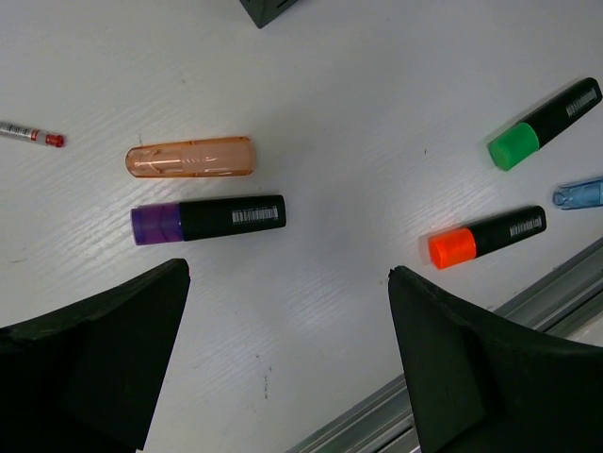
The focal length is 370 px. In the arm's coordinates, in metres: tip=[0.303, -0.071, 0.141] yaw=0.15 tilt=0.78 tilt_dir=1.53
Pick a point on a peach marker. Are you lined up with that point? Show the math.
Peach marker: at (190, 157)
Going straight down, the gripper lands at: (263, 232)
Error right in the image ≈ -0.049 m
Error up in the image ≈ 0.052 m
Image right, in the arm's axes = (cos(yaw), sin(yaw)) = (cos(0.15), sin(0.15)) = (0.989, 0.149)
Image up, in the arm's axes = (-sin(yaw), cos(yaw)) = (-0.149, 0.989)
Move = error right × image right + error up × image up = -0.049 × (0.989, 0.149) + 0.052 × (-0.149, 0.989) = (-0.056, 0.044) m
Target = tip + move = (0.303, -0.071) + (-0.056, 0.044) = (0.247, -0.027) m
Length of the move = √((-0.056)² + 0.044²) = 0.071 m
Lined up (within 0.02 m)? 0.071 ≥ 0.02, so no
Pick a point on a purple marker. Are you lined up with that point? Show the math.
Purple marker: at (207, 218)
Going straight down, the gripper lands at: (263, 232)
Error right in the image ≈ -0.038 m
Error up in the image ≈ 0.011 m
Image right, in the arm's axes = (cos(yaw), sin(yaw)) = (cos(0.15), sin(0.15)) = (0.989, 0.149)
Image up, in the arm's axes = (-sin(yaw), cos(yaw)) = (-0.149, 0.989)
Move = error right × image right + error up × image up = -0.038 × (0.989, 0.149) + 0.011 × (-0.149, 0.989) = (-0.039, 0.005) m
Target = tip + move = (0.303, -0.071) + (-0.039, 0.005) = (0.264, -0.066) m
Length of the move = √((-0.039)² + 0.005²) = 0.039 m
Lined up (within 0.02 m)? 0.039 ≥ 0.02, so no
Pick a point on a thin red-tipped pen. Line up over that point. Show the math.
Thin red-tipped pen: at (28, 134)
Going straight down, the gripper lands at: (263, 232)
Error right in the image ≈ -0.149 m
Error up in the image ≈ 0.065 m
Image right, in the arm's axes = (cos(yaw), sin(yaw)) = (cos(0.15), sin(0.15)) = (0.989, 0.149)
Image up, in the arm's axes = (-sin(yaw), cos(yaw)) = (-0.149, 0.989)
Move = error right × image right + error up × image up = -0.149 × (0.989, 0.149) + 0.065 × (-0.149, 0.989) = (-0.157, 0.042) m
Target = tip + move = (0.303, -0.071) + (-0.157, 0.042) = (0.146, -0.029) m
Length of the move = √((-0.157)² + 0.042²) = 0.163 m
Already lined up (within 0.02 m)? 0.163 ≥ 0.02, so no
